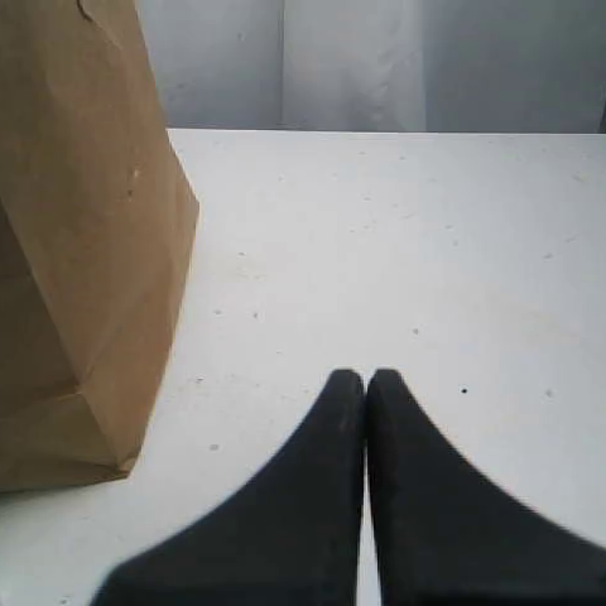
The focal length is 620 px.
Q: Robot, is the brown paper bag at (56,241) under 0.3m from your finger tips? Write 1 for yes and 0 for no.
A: 1
